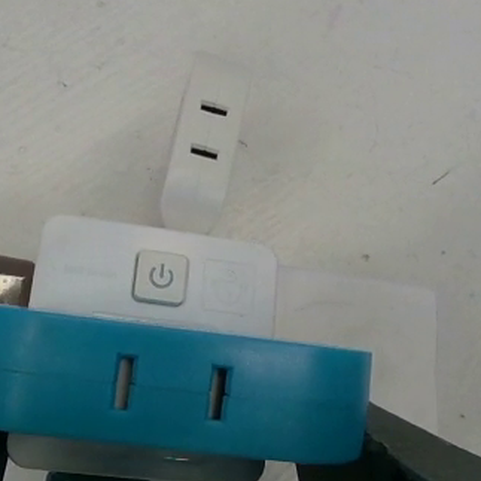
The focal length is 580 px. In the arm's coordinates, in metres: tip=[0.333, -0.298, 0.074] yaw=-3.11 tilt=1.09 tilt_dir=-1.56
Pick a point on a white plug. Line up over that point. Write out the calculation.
White plug: at (216, 91)
Spot straight below the gripper: (153, 370)
Gap right in the picture: about 0.016 m
Gap up in the picture: about 0.070 m
Picture right, in the arm's axes = (cos(yaw), sin(yaw)) = (cos(-3.11), sin(-3.11)) = (-1.000, -0.032)
Picture up, in the arm's axes = (-sin(yaw), cos(yaw)) = (0.032, -1.000)
Move = gap right * picture right + gap up * picture up = 0.016 * (-1.000, -0.032) + 0.070 * (0.032, -1.000) = (-0.014, -0.071) m
Target = tip + move = (0.333, -0.298) + (-0.014, -0.071) = (0.319, -0.369) m
Length of the move = sqrt((-0.014)^2 + (-0.071)^2) = 0.072 m
Already lined up (within 0.02 m)? 0.072 >= 0.02, so no
